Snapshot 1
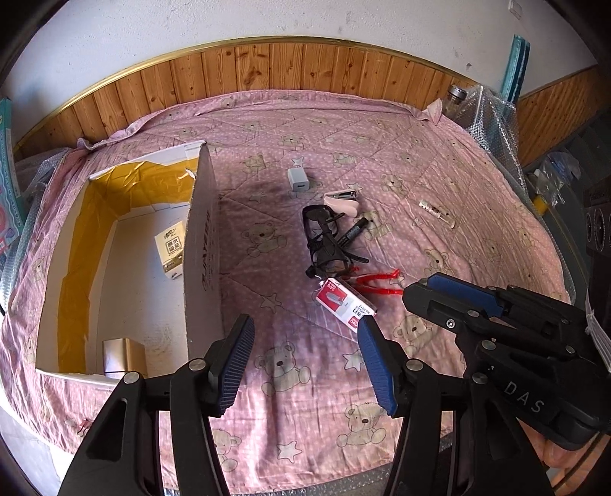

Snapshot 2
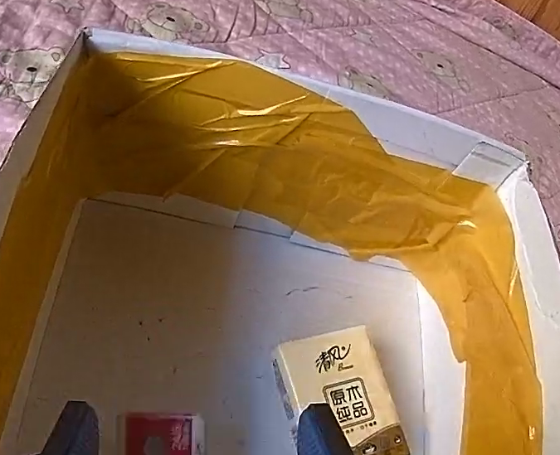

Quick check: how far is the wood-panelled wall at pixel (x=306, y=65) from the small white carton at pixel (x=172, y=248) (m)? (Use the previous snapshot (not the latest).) Around 0.602 m.
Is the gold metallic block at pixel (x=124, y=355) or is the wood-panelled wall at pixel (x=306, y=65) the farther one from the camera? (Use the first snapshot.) The wood-panelled wall is the more distant one.
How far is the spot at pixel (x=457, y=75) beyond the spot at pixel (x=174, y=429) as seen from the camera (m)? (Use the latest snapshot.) The spot at pixel (x=457, y=75) is 0.296 m farther back.
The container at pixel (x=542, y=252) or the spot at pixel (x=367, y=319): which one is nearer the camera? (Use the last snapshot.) The container at pixel (x=542, y=252) is in front.
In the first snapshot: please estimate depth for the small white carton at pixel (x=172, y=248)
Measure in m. 0.292 m, roughly.
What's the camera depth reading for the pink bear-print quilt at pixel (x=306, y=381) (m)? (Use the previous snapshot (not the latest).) Approximately 0.241 m.
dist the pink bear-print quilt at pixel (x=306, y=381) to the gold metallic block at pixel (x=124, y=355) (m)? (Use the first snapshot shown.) Roughly 0.216 m in a straight line.
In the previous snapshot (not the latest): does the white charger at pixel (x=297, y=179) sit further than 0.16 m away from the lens Yes.
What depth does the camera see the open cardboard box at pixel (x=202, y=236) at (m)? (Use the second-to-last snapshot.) Approximately 0.236 m.
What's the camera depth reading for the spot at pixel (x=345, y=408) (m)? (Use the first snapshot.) The camera is 0.227 m from the spot at pixel (x=345, y=408).
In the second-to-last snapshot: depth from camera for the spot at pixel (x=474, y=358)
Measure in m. That's 0.072 m.
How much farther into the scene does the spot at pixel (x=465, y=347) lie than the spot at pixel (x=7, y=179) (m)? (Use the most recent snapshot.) Looks like 0.111 m.
